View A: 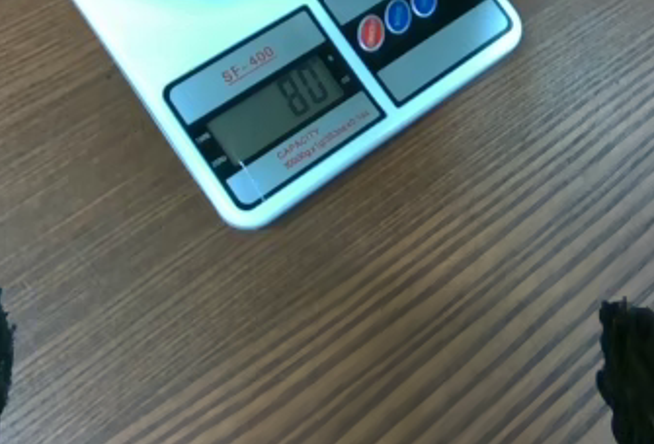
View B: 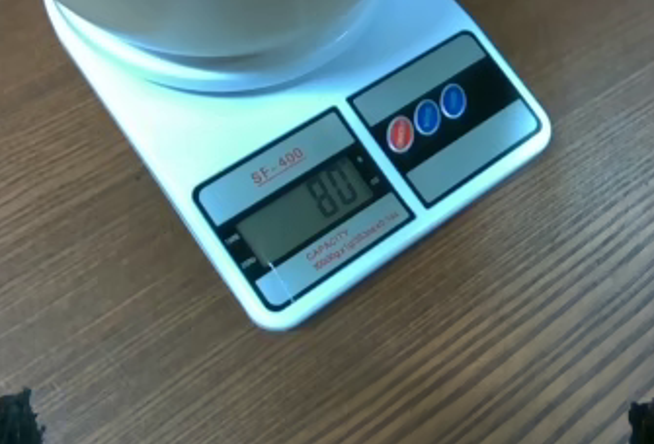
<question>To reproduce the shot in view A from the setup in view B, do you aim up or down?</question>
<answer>down</answer>
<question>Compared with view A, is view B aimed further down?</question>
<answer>no</answer>
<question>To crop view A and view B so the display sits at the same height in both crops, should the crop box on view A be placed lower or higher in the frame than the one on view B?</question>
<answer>higher</answer>
